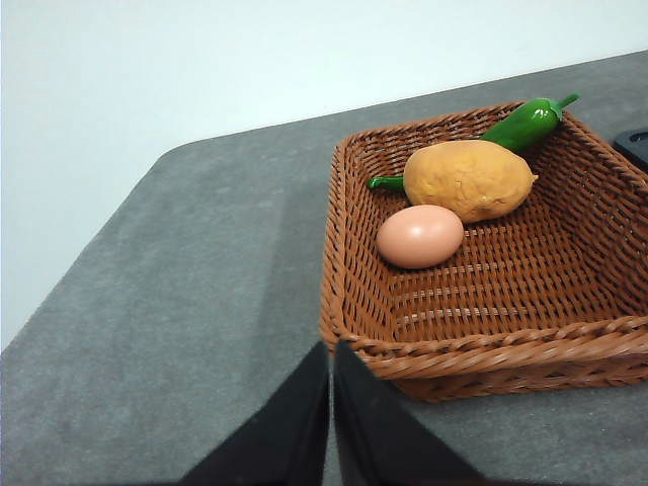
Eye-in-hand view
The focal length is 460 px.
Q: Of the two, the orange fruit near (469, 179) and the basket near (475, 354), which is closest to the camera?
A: the basket
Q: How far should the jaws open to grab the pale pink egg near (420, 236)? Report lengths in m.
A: 0.042m
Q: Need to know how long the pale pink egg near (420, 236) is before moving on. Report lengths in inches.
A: 2.4in
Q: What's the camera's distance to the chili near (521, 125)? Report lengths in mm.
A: 367mm
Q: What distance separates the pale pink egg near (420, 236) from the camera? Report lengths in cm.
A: 30.1cm
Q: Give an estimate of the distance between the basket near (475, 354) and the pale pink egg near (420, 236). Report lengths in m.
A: 0.123m
